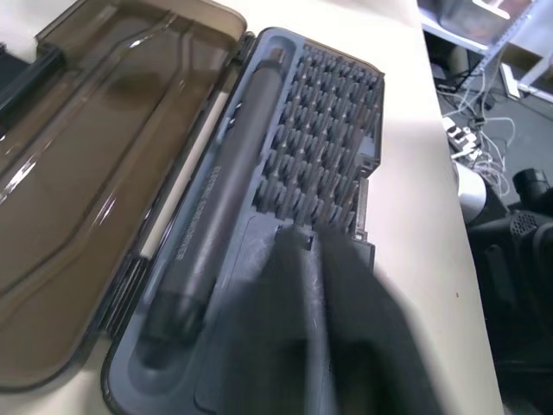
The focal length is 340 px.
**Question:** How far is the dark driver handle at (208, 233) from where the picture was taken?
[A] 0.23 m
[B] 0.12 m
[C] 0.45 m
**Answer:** [B]

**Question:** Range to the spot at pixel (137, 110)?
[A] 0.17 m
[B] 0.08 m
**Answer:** [A]

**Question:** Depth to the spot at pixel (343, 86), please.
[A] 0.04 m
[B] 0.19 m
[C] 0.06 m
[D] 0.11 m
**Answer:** [B]

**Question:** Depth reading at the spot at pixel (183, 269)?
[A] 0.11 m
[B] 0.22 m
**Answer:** [A]

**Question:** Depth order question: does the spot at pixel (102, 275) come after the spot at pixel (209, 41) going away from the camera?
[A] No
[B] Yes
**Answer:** [A]

